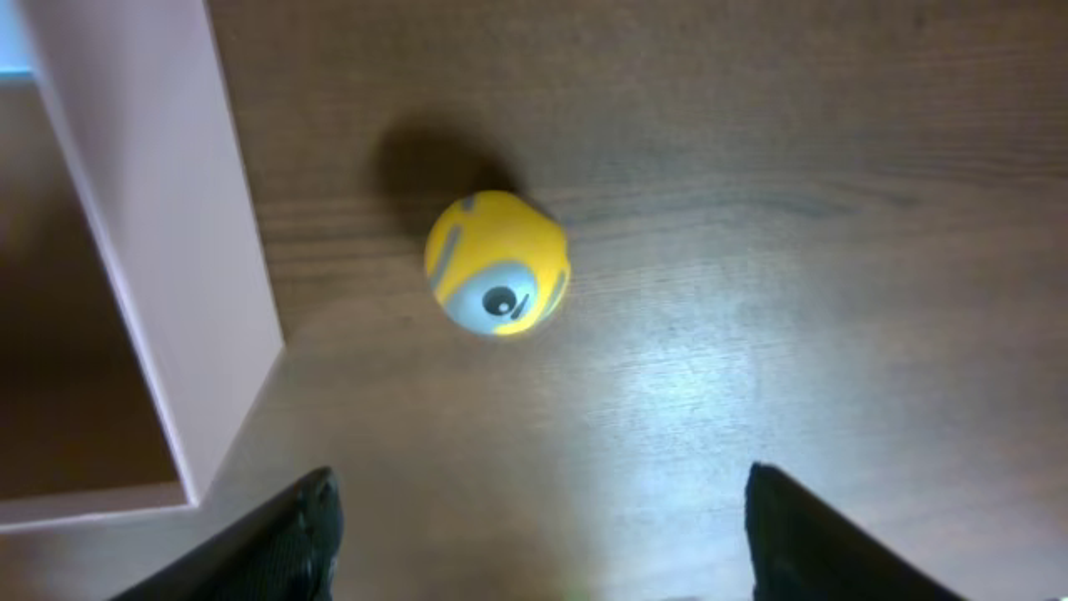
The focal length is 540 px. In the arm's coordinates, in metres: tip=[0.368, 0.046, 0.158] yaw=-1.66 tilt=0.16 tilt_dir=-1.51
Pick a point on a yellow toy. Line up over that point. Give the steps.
Yellow toy: at (498, 266)
Spot straight below the gripper: (482, 275)
Offset right in the picture: about 0.006 m
Offset up in the picture: about 0.004 m
Picture right, in the arm's axes = (cos(yaw), sin(yaw)) = (cos(-1.66), sin(-1.66)) = (-0.089, -0.996)
Picture up, in the arm's axes = (-sin(yaw), cos(yaw)) = (0.996, -0.089)
Move = offset right * picture right + offset up * picture up = 0.006 * (-0.089, -0.996) + 0.004 * (0.996, -0.089) = (0.003, -0.006) m
Goal = tip + move = (0.368, 0.046) + (0.003, -0.006) = (0.371, 0.040) m
Length of the move = sqrt(0.003^2 + (-0.006)^2) = 0.007 m
Already lined up (within 0.02 m)? 0.007 < 0.02, so yes
